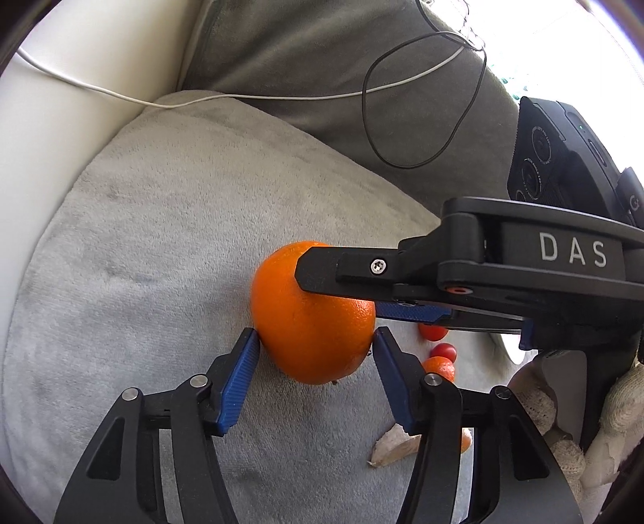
Measure how far point column 318, row 84 and point column 146, row 202 are from each other.
Options: 4.2 centimeters | 42.6 centimeters | 19.7 centimeters | 9.1 centimeters
19.7 centimeters
Find the distance between point column 504, row 418 and the camera.
Options: 3.0 centimeters | 1.8 centimeters | 4.9 centimeters
4.9 centimeters
Pick the farther one: point column 318, row 84 or point column 146, row 202.
Options: point column 146, row 202 | point column 318, row 84
point column 318, row 84
I'd like to know which is nearer the camera: point column 290, row 280 or point column 210, row 113.
Options: point column 290, row 280 | point column 210, row 113
point column 290, row 280
